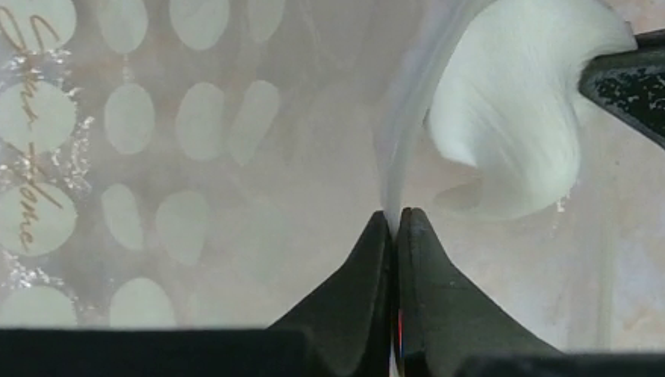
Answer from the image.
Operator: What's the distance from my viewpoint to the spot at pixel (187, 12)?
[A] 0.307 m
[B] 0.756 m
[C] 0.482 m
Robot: A
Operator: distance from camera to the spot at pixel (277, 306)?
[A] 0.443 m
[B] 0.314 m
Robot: B
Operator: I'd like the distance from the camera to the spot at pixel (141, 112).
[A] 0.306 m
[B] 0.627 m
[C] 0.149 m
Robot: A
